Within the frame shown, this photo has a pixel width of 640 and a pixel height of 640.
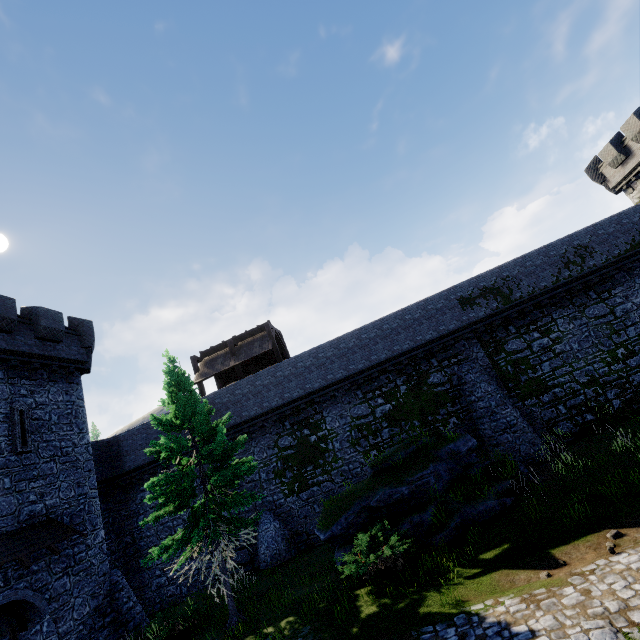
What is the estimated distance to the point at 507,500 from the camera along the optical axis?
12133 mm

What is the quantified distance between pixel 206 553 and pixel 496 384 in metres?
19.9

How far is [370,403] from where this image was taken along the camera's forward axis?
1975 centimetres

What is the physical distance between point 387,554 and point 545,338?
1540 centimetres

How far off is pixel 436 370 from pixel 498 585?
39.4ft

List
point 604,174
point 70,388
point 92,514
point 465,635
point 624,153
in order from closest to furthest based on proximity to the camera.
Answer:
point 465,635, point 92,514, point 70,388, point 624,153, point 604,174

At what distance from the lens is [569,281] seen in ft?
61.9

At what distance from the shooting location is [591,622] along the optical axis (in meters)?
6.11

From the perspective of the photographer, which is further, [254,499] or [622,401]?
[622,401]

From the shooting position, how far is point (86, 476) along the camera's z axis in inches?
664

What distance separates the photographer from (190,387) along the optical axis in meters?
14.1

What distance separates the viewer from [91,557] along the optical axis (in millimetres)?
15406

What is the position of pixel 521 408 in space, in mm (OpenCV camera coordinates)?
(11413, 5013, 18125)

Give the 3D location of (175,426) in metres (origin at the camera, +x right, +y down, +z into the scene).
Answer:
(-6.07, 4.47, 13.44)

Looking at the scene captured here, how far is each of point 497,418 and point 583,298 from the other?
29.7ft

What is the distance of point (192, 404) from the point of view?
522 inches

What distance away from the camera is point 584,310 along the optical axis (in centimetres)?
1878

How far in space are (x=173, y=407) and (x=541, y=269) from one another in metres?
21.6

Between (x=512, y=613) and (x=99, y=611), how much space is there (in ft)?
58.1

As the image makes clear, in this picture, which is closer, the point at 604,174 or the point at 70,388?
the point at 70,388

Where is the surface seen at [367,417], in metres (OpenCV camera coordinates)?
(2.91, 5.97, 19.58)

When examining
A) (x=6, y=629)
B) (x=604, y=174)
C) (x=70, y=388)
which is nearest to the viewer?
(x=6, y=629)

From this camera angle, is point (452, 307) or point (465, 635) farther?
point (452, 307)
